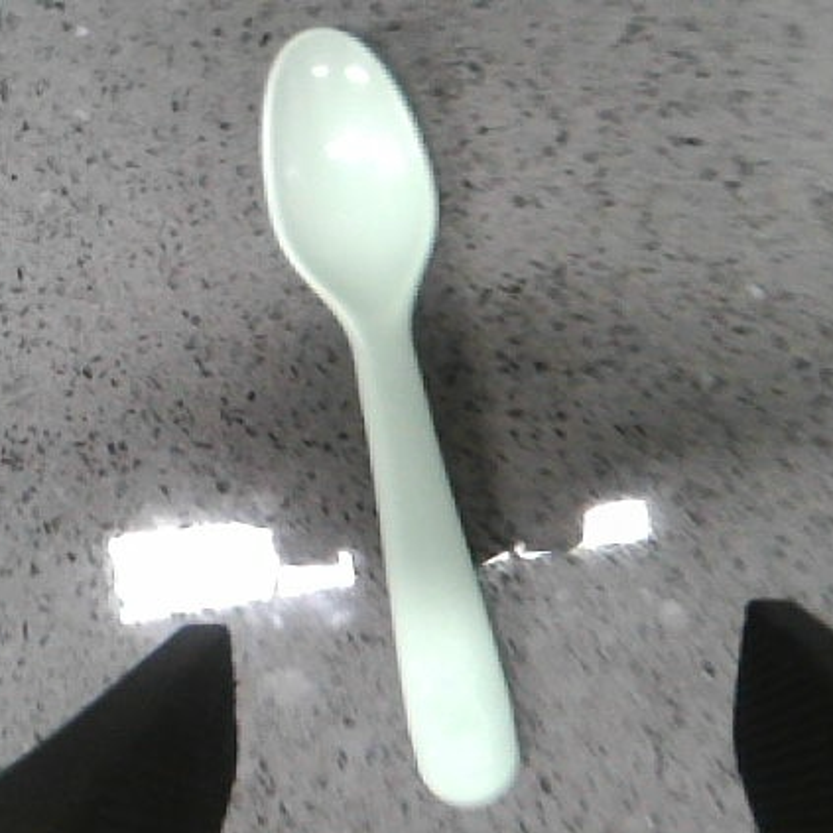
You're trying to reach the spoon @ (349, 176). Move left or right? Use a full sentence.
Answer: To line up with the spoon @ (349, 176), the gripper must shift left.
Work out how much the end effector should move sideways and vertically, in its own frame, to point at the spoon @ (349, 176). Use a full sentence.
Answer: In the gripper's own frame, pointing the fingers straight at the spoon @ (349, 176) calls for a shift of 0.024 meters left and 0.048 meters up.
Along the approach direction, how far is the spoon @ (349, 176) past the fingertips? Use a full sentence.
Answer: The approach-axis offset between the TCP and the spoon @ (349, 176) is 0.091 meters.
